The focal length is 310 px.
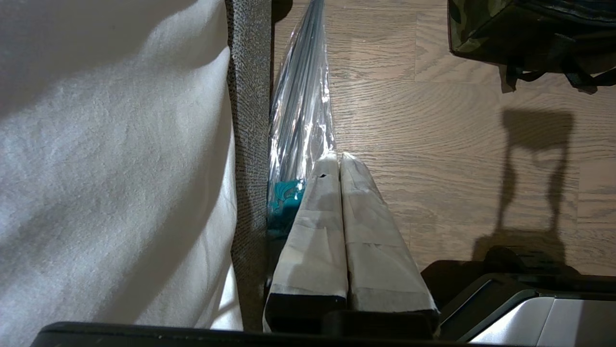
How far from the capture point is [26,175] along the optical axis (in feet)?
0.261

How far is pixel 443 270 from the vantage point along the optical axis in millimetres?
580

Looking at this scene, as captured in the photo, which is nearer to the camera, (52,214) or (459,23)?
(52,214)

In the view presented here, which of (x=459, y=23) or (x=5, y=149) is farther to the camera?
(x=459, y=23)

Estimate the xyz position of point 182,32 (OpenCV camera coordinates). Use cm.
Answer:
(-6.9, -7.9, 16.8)

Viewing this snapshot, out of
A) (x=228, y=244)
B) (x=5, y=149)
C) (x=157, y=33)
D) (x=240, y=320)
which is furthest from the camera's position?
(x=240, y=320)

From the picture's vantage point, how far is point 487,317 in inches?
13.29

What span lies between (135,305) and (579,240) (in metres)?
0.732

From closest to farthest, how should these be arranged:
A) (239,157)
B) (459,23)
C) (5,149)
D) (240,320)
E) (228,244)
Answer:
(5,149)
(228,244)
(240,320)
(239,157)
(459,23)

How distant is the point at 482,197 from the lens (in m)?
0.576

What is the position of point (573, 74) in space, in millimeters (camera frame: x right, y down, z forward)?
(485, -189, 563)

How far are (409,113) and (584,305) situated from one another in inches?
14.65

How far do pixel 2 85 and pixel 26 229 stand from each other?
0.036m

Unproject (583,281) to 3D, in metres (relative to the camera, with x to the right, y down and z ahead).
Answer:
(0.321, 0.121, 0.360)

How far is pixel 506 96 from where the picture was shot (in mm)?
572

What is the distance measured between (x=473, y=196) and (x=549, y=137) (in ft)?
0.588

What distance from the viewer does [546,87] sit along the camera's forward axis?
0.571 meters

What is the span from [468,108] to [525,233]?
257 mm

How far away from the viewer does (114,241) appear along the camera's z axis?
10.7cm

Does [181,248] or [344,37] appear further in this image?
[344,37]

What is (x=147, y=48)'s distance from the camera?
139mm

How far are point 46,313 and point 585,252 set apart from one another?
77.2 centimetres

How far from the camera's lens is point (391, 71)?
577 millimetres
